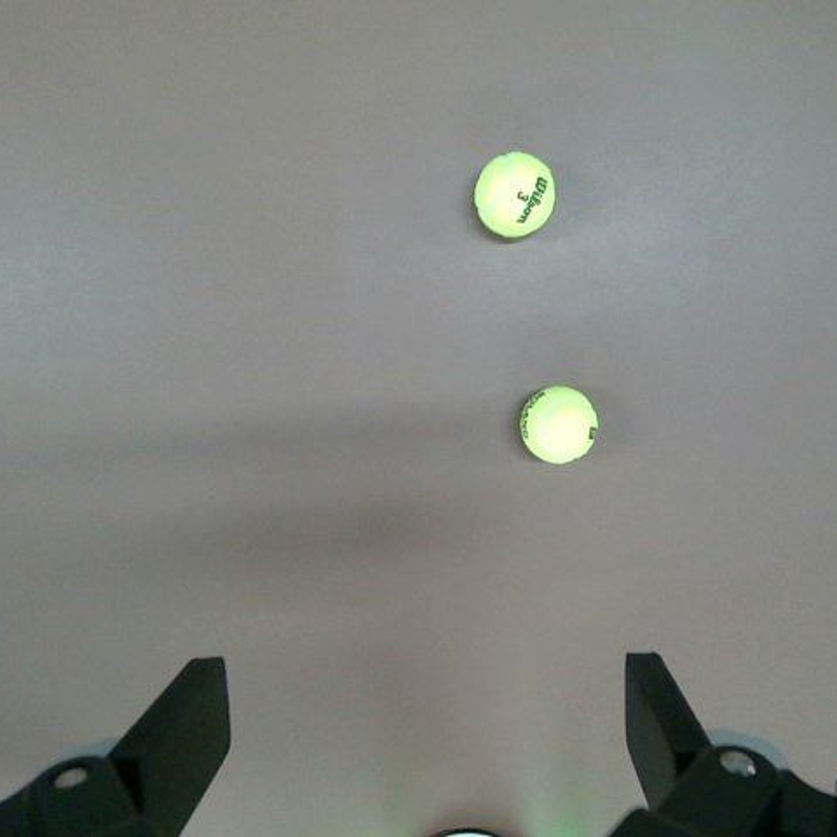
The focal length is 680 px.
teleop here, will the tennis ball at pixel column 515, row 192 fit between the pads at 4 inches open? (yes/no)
yes
